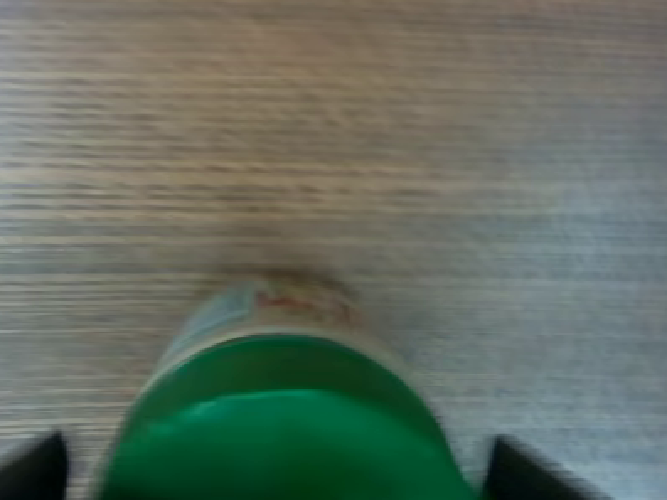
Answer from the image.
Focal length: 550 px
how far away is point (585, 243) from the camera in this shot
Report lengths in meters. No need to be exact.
0.18 m.

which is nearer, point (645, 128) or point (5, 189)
Point (5, 189).

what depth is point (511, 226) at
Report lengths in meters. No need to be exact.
0.17 m.

